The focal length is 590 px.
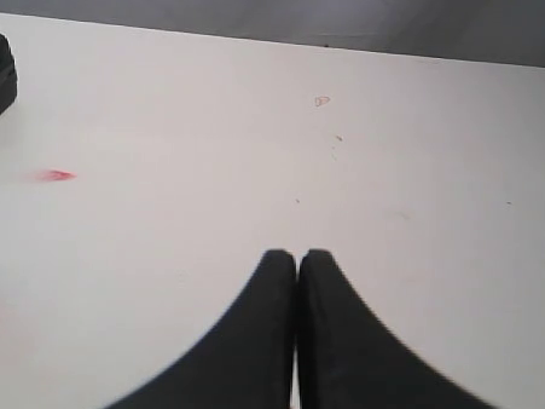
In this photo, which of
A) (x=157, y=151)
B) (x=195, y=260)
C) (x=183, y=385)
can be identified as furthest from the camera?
(x=157, y=151)

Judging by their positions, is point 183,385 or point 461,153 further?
point 461,153

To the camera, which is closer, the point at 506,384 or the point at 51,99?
the point at 506,384

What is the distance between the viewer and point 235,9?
3.106ft

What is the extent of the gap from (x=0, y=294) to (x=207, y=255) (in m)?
0.120

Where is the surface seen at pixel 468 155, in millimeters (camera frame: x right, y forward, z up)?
(171, 515, 43)

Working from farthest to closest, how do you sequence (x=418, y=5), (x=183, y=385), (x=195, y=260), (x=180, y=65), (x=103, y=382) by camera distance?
(x=418, y=5) → (x=180, y=65) → (x=195, y=260) → (x=103, y=382) → (x=183, y=385)

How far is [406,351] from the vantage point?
8.1 centimetres

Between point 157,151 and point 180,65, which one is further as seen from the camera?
point 180,65

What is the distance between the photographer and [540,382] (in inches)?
13.20

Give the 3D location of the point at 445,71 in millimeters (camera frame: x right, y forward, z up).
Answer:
(192, 650, 147)

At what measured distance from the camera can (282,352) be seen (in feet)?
0.266

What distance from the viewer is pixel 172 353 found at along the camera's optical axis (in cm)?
32.8

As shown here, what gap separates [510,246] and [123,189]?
280 mm

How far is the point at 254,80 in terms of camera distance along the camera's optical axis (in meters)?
0.588

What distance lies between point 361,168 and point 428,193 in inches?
2.22

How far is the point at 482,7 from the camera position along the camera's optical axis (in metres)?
0.941

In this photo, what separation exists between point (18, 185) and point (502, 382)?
33.7 cm

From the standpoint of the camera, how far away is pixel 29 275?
0.363 meters

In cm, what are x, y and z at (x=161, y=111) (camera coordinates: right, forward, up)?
(-9.8, 52.3, 8.2)

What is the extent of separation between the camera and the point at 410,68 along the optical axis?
2.131 ft

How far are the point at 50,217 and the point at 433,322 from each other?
0.838 ft

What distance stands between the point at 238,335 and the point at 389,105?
519 millimetres
